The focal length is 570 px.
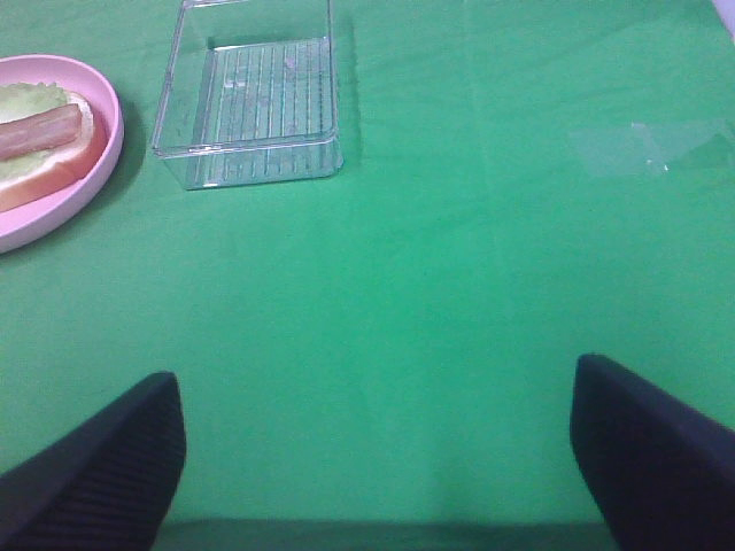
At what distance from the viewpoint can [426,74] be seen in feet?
1.634

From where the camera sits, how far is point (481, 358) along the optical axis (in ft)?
1.141

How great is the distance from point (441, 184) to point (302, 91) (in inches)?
6.26

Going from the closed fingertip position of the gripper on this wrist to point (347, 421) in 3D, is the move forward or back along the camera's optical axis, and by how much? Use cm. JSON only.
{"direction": "forward", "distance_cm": 21.3}

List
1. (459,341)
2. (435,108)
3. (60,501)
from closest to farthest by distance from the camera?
(60,501)
(459,341)
(435,108)

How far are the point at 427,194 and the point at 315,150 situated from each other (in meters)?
0.089

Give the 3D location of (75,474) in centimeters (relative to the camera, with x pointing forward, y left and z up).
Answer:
(8.0, 4.0, -3.1)

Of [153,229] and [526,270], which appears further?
[153,229]

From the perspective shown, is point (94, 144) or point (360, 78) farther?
point (360, 78)

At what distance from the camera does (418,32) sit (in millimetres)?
531

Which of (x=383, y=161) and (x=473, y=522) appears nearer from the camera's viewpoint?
(x=473, y=522)

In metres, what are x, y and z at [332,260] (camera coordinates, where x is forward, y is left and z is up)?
(0.396, 0.024, -0.004)

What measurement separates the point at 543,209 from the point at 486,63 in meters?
0.164

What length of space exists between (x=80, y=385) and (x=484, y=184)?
0.990ft

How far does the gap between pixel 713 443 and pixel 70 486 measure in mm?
90

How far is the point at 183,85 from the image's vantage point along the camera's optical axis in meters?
0.489

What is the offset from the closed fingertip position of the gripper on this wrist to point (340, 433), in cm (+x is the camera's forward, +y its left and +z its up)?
(20.9, 1.6, -7.2)

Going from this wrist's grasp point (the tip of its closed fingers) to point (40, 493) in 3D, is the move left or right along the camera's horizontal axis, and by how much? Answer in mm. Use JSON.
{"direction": "left", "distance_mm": 43}

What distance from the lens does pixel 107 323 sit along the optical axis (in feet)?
1.254

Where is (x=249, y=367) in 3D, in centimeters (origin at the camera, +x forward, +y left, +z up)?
(35.7, 7.3, -7.1)

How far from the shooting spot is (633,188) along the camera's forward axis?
1.346 feet

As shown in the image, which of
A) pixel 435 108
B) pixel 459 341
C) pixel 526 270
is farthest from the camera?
pixel 435 108

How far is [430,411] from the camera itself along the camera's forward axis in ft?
1.091

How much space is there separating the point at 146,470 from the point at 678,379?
1.042ft

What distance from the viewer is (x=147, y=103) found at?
50.2 centimetres

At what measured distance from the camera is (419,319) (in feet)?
1.199

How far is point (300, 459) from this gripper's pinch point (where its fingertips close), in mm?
224
